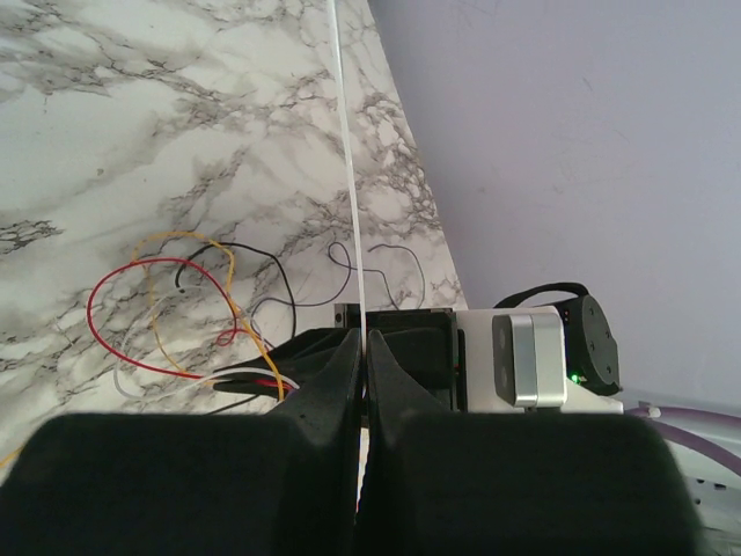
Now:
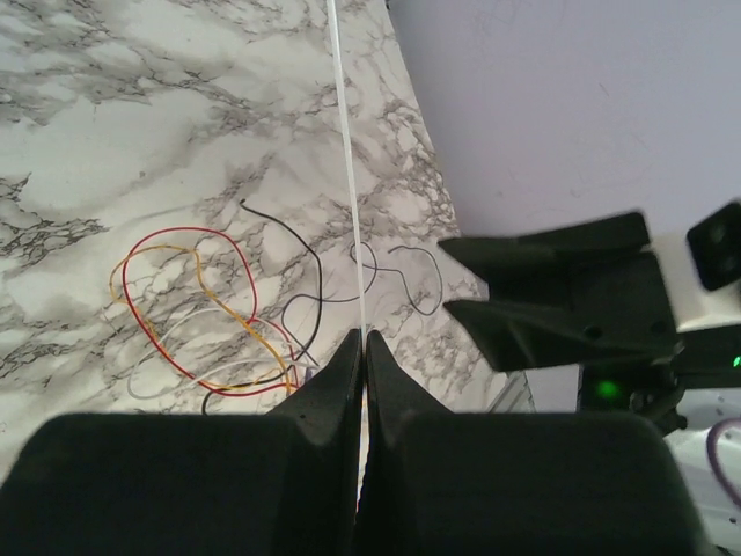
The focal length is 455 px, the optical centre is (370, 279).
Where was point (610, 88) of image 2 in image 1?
[594, 83]
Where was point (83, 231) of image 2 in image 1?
[33, 234]
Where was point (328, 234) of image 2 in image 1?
[304, 233]
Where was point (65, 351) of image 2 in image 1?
[12, 366]
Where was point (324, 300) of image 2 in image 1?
[297, 304]
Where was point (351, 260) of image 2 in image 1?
[329, 259]
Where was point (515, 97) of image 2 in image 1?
[498, 91]
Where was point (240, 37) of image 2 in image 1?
[209, 25]
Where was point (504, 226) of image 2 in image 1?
[487, 223]
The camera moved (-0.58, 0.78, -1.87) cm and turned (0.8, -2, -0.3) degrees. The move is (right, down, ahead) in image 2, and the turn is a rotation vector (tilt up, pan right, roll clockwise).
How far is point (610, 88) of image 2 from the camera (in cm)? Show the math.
Match in image 1: (594, 83)
Lens distortion: small
Without the rotation = (594, 83) rotated by (-0.8, 2, 0.3) degrees = (614, 88)
Shift in x = 614 - 610 = 4 px, too small to triangulate
Depth ~ 66.9 cm
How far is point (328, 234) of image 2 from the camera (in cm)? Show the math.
Match in image 1: (304, 233)
Lens distortion: small
Without the rotation = (304, 233) rotated by (-0.8, 2, 0.3) degrees = (320, 239)
Shift in x = 320 - 328 = -8 px, too small to triangulate
Depth ~ 51.9 cm
